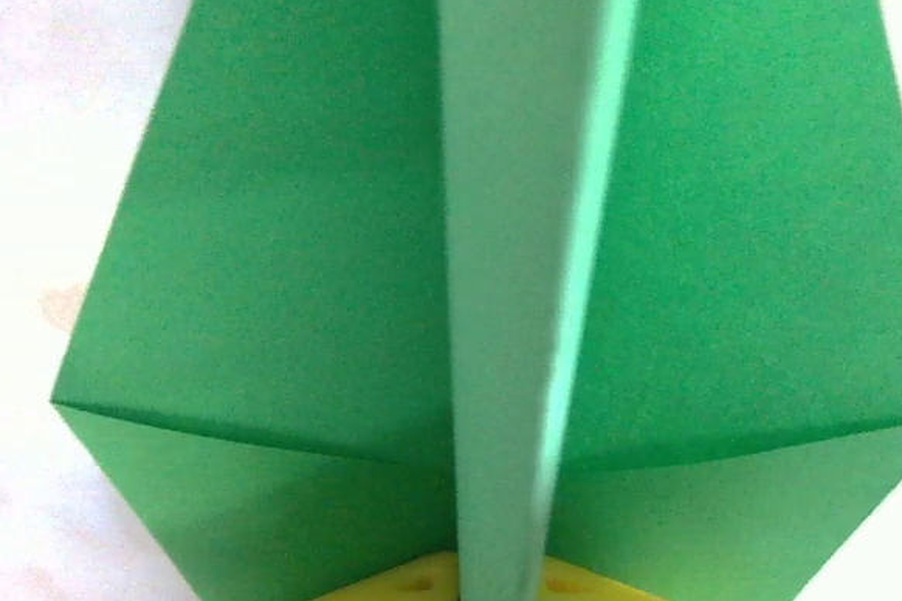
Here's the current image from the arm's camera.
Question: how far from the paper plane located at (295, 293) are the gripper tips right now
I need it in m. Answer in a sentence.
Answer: From the end effector fingertips to the paper plane located at (295, 293) it is 0.054 m.

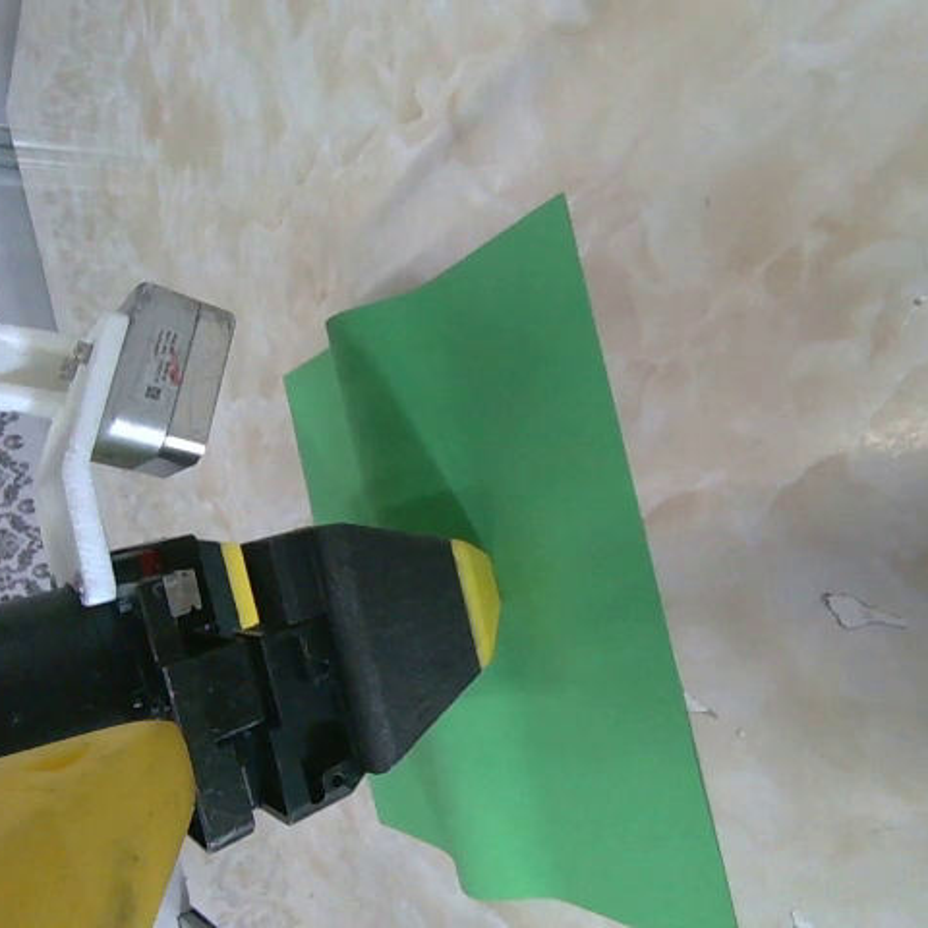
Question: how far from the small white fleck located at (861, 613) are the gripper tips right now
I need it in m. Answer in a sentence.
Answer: From the end effector fingertips to the small white fleck located at (861, 613) it is 0.079 m.

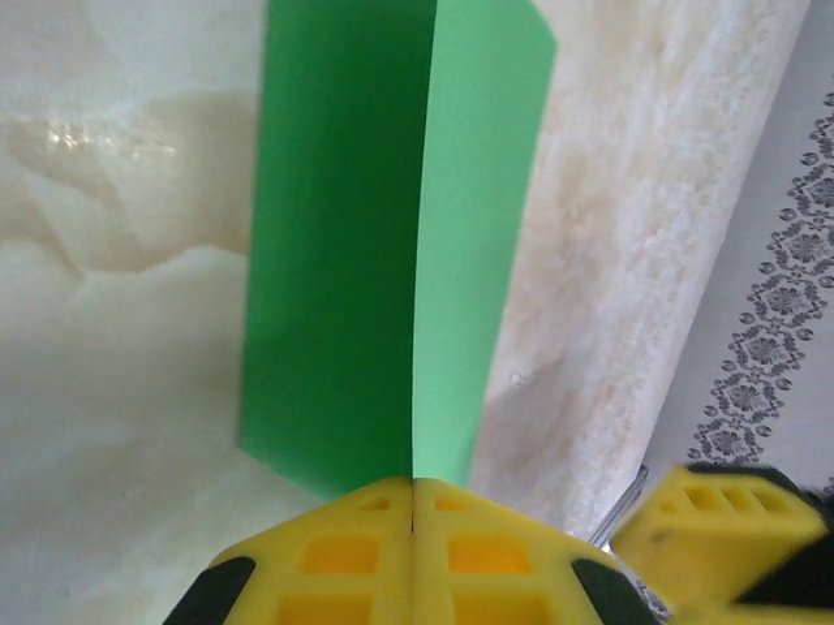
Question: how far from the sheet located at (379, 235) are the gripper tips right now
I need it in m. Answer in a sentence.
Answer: From the end effector fingertips to the sheet located at (379, 235) it is 0.049 m.

